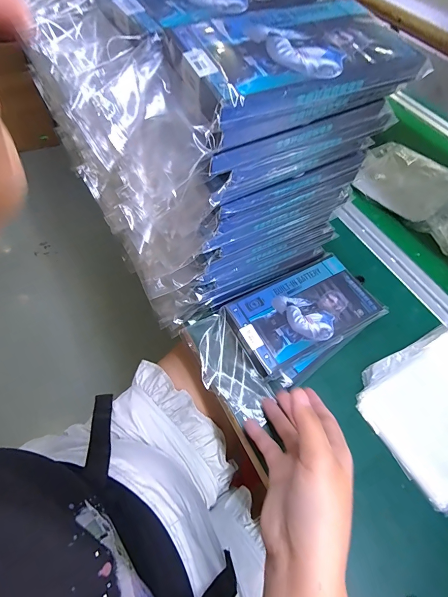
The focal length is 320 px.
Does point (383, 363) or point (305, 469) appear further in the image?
point (383, 363)

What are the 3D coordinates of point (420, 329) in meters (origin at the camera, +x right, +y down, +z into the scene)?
(0.248, 0.039, 0.399)

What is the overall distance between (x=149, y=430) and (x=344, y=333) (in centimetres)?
28.2

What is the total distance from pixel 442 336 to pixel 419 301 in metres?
0.061

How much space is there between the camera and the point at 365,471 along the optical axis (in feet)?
1.033

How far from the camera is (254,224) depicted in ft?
1.006

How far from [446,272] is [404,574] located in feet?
1.211

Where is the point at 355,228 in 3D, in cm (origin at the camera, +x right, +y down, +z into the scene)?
(20.6, -10.9, 49.4)

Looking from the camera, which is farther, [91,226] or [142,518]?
[91,226]

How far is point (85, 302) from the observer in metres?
1.491

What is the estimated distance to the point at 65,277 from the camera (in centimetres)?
144.4

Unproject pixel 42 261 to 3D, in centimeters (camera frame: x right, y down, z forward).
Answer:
(-79.5, -16.2, 139.8)

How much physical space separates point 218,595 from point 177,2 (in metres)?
0.505

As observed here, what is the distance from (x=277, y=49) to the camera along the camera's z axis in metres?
0.216

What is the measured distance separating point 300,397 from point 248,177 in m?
0.182

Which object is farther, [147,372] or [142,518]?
[147,372]

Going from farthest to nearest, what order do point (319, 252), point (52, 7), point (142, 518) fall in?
point (319, 252)
point (142, 518)
point (52, 7)

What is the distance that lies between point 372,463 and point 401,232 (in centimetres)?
34.4

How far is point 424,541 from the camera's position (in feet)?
0.963

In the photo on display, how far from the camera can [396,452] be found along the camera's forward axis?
32.7 cm

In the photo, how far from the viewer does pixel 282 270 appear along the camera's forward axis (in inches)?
15.93

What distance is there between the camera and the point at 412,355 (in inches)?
14.80

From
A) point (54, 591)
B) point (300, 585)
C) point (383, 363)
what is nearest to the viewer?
point (54, 591)
